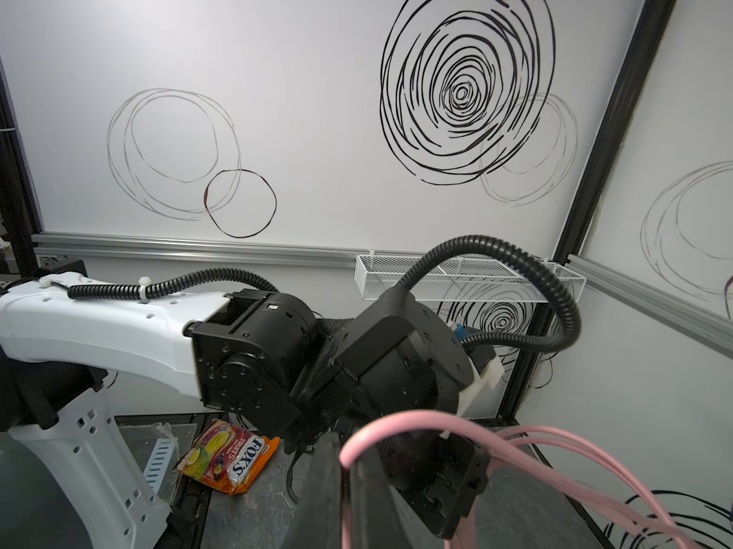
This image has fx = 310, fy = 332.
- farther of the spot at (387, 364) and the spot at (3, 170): spot at (3, 170)
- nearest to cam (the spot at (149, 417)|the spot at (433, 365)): spot at (433, 365)
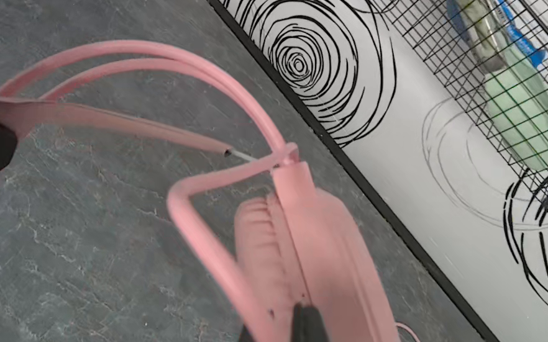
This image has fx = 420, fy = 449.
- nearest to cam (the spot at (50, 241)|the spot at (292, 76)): spot at (50, 241)
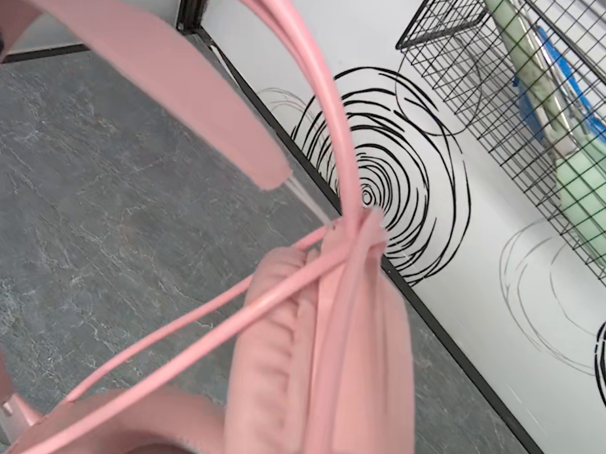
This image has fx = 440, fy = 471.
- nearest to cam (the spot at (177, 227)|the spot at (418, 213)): spot at (177, 227)
